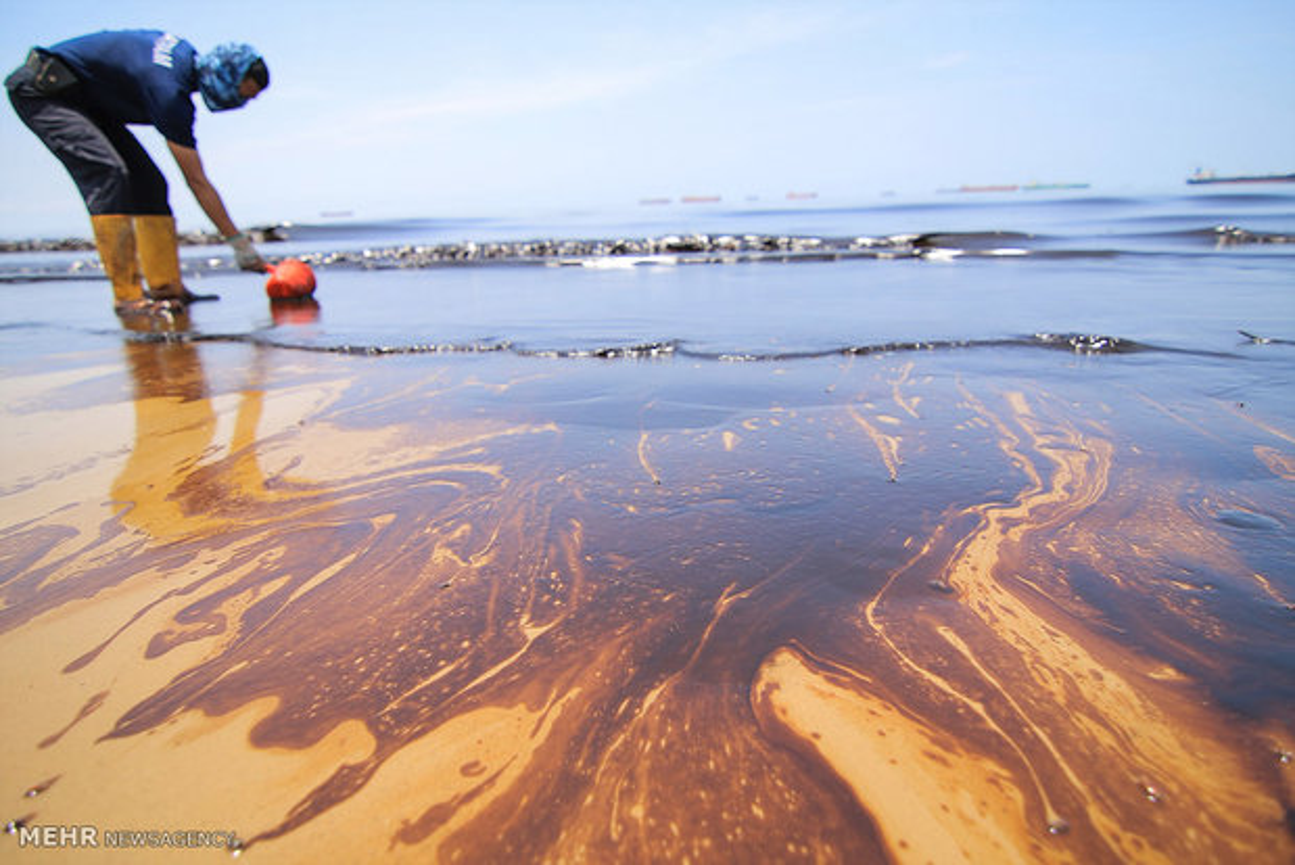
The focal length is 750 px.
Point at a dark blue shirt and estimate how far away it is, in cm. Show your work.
Location: (136, 78)
Edges: (59, 42), (193, 107)
Apparent span = √((193 − 59)² + (107 − 42)²) = 149 px
True span ≈ 53.1 cm
Distance = focal length × true span ÷ apparent span = 750 × 53.1 ÷ 149 = 267.3 cm
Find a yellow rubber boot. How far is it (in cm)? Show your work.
Location: (120, 258)
Edges: (107, 216), (130, 306)
Apparent span = √((130 − 107)² + (306 − 216)²) = 93 px
True span ≈ 37.3 cm
Distance = focal length × true span ÷ apparent span = 750 × 37.3 ÷ 93 = 300.8 cm
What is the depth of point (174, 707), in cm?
97.5
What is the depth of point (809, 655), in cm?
101.9
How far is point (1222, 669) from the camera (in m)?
0.986
